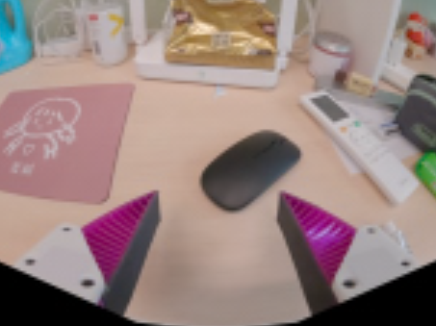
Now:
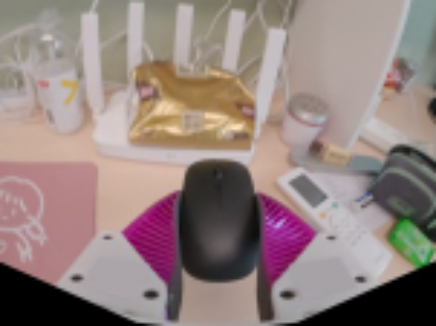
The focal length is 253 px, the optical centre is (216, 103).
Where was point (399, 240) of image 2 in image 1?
[426, 171]
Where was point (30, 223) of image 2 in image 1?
[62, 129]
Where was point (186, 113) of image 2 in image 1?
[215, 34]
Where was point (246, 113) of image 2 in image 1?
[268, 31]
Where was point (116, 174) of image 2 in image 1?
[152, 91]
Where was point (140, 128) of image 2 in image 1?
[174, 46]
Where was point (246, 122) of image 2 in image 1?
[269, 40]
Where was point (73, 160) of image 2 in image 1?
[114, 82]
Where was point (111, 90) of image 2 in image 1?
[153, 32]
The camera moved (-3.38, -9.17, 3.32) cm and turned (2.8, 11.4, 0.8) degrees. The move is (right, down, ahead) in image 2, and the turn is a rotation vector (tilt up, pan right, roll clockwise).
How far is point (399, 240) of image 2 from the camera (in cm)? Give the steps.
Same point in image 1: (426, 171)
Lens distortion: too large to triangulate
Estimated depth: about 22.5 cm
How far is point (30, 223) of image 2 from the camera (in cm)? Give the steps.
Same point in image 1: (62, 129)
Lens distortion: too large to triangulate
Estimated depth: about 20.6 cm
